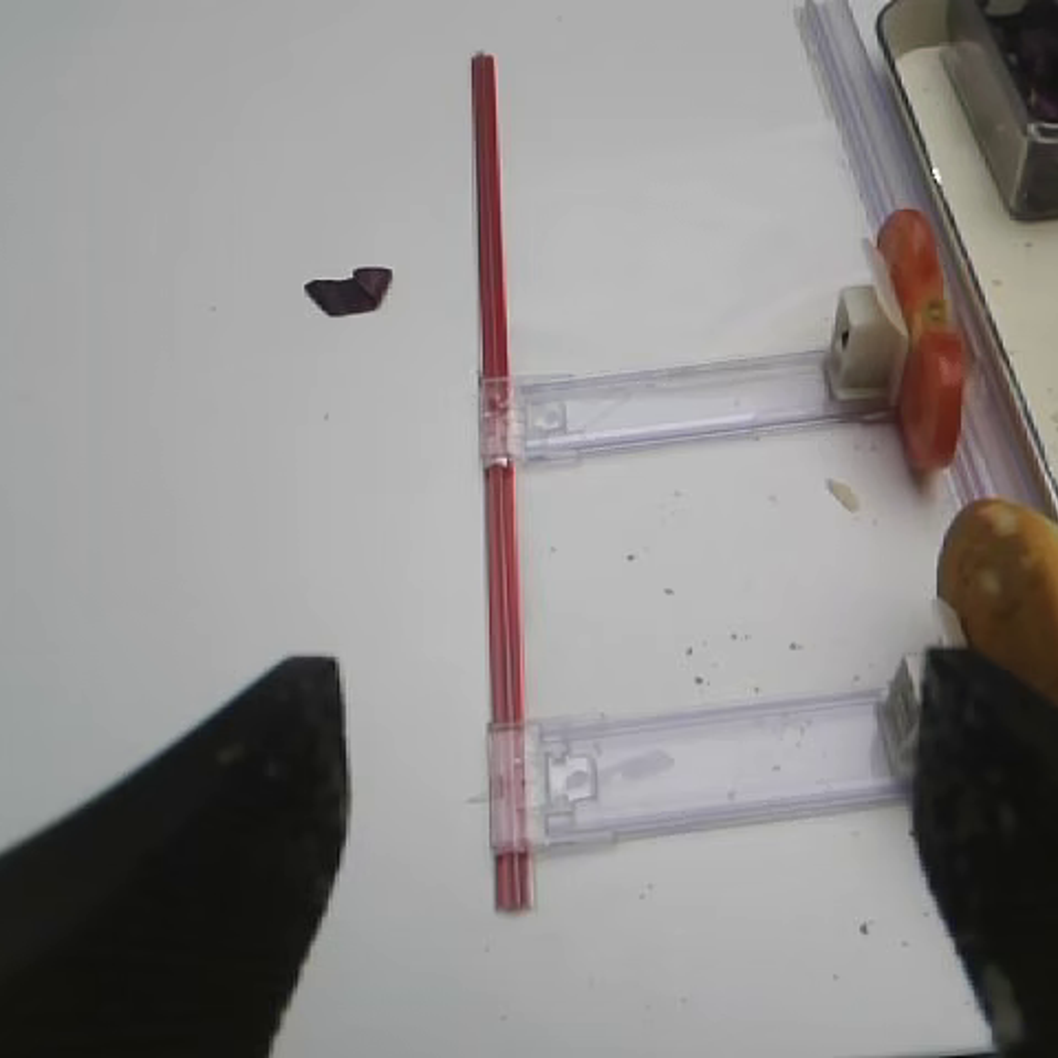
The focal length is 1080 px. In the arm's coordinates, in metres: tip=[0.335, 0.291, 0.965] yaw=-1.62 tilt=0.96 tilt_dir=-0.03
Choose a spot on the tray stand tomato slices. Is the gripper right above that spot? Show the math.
Tray stand tomato slices: at (920, 364)
Going straight down, the gripper lands at: (648, 1003)
Error right in the picture ≈ 0.093 m
Error up in the picture ≈ 0.181 m
Picture right, in the arm's axes = (cos(yaw), sin(yaw)) = (cos(-1.62), sin(-1.62)) = (-0.049, -0.999)
Picture up, in the arm's axes = (-sin(yaw), cos(yaw)) = (0.999, -0.049)
Move = error right × picture right + error up × picture up = 0.093 × (-0.049, -0.999) + 0.181 × (0.999, -0.049) = (0.176, -0.102) m
New position = tip + move = (0.335, 0.291) + (0.176, -0.102) = (0.511, 0.189) m
Distance to move = √(0.176² + (-0.102)²) = 0.203 m
Lined up (within 0.02 m)? 0.203 ≥ 0.02, so no
